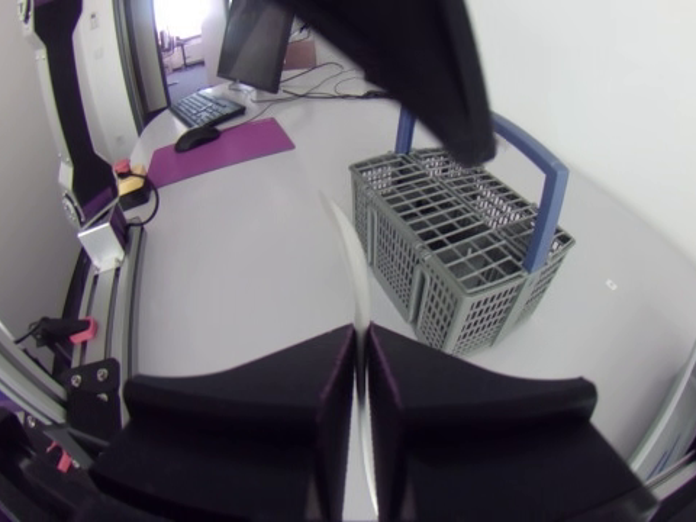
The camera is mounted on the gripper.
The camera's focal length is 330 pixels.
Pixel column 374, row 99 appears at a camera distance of 37.1 in.
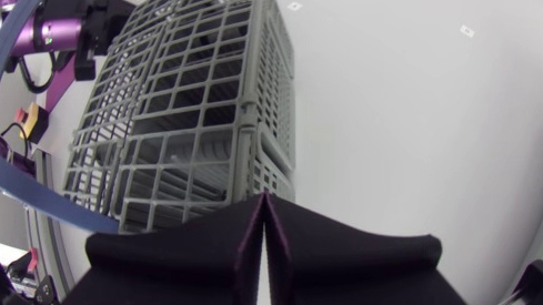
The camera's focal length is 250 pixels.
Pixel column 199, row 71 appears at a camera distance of 5.5 in.
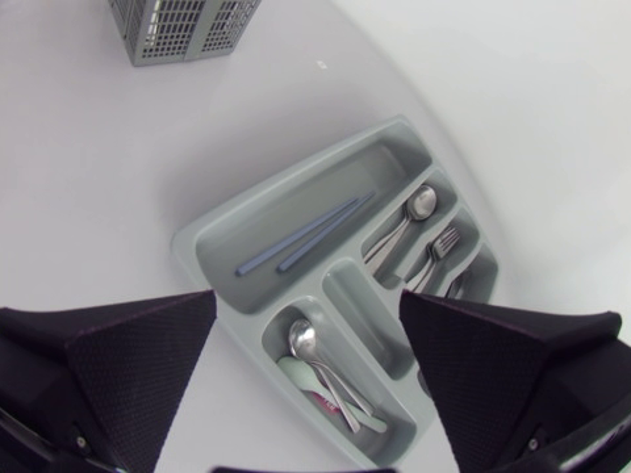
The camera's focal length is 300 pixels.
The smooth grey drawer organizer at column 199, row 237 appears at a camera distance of 8.0 in.
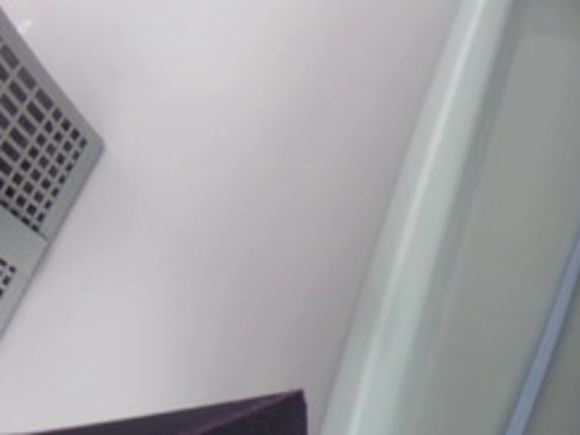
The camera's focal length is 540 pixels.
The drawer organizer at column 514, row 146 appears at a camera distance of 8.2 in.
